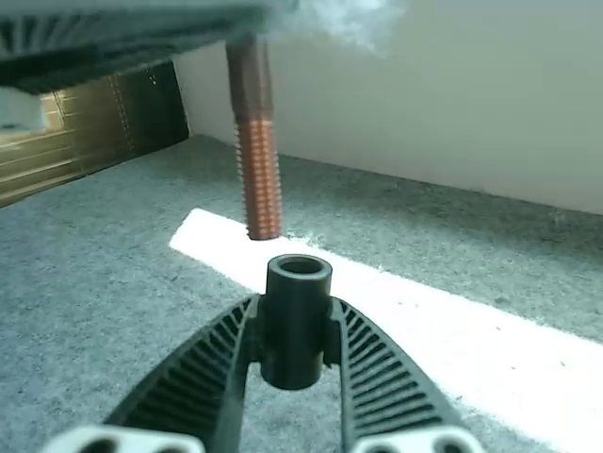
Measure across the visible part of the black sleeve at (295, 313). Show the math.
Physical span ≈ 3.8 cm
Opposite edges: (291, 254), (300, 388)
Span in pixels = √((300 − 291)² + (388 − 254)²) = 134 px
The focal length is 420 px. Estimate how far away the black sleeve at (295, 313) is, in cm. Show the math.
Depth = focal length × physical span ÷ span in pixels = 420 × 3.8 ÷ 134 = 11.9 cm
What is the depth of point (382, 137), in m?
0.528
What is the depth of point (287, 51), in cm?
55.9
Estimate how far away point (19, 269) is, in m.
0.427
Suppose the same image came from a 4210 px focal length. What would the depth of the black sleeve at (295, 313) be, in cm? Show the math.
Depth = focal length × physical span ÷ span in pixels = 4210 × 3.8 ÷ 134 = 119.4 cm
